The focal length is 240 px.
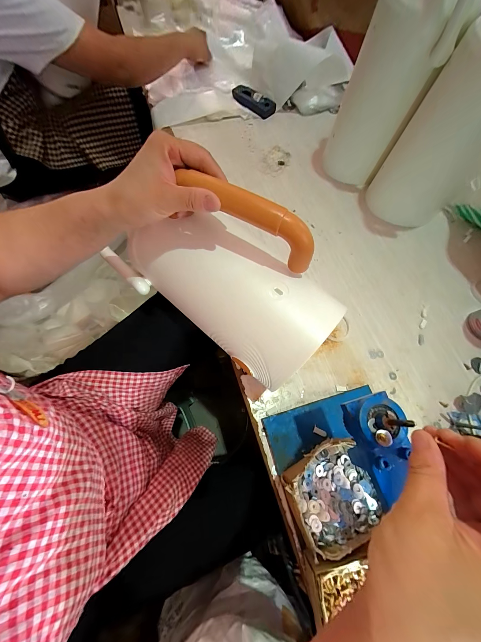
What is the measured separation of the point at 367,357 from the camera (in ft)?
1.505

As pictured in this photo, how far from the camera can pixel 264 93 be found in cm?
67.2

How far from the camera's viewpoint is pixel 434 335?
0.472 meters

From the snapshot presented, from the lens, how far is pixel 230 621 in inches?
14.27

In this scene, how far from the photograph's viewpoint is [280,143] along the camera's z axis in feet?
2.093

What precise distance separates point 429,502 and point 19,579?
28.4 cm

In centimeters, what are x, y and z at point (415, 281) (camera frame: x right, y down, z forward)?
(37.5, -8.3, 51.1)

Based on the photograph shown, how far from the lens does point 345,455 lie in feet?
1.193

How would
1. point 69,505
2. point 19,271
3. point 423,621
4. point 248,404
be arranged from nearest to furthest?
point 423,621 < point 69,505 < point 19,271 < point 248,404

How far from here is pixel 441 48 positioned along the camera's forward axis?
1.200ft

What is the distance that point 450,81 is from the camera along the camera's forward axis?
14.86 inches

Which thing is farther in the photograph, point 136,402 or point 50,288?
point 50,288

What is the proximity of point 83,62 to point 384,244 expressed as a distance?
925 millimetres

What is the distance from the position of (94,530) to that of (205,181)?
1.232 feet

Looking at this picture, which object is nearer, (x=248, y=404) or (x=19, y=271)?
(x=19, y=271)

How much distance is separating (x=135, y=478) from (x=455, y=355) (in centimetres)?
61.8

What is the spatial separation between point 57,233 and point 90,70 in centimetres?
74.0

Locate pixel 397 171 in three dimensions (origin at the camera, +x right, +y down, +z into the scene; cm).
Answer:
(34.4, -32.6, 52.3)

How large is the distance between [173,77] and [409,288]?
0.907 meters

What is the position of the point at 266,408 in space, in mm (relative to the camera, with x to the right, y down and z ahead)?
(45, 154, 419)

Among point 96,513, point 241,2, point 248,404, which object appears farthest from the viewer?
point 241,2

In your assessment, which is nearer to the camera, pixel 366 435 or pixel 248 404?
pixel 366 435

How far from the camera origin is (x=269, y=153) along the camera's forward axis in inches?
25.17
